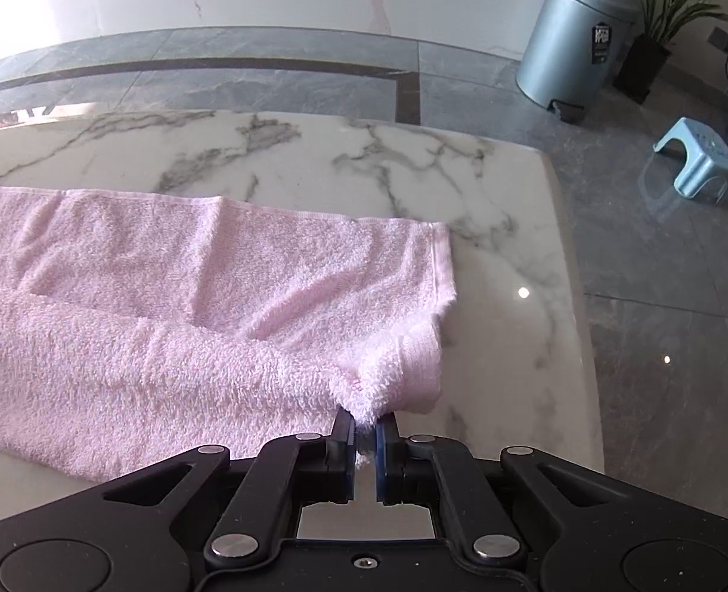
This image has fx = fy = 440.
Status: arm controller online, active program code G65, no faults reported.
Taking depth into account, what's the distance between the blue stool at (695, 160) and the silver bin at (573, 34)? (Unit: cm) My estimate is 44.2 centimeters.
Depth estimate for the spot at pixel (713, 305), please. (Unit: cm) Approximately 84.7 centimeters.
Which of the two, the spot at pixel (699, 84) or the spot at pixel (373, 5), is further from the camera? The spot at pixel (699, 84) is the farther one.
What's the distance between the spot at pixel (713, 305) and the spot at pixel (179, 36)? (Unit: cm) The distance is about 152.7 centimeters.
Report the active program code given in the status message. Program code G65
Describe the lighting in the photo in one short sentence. The scene is fairly well lit, with bright light at the upper left and small glare spots on the tabletop and floor.
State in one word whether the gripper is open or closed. Closed
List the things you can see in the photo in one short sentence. A pink towel on a marble-patterned table, a black gripper, a bin, a potted plant and a small blue stool are in view.
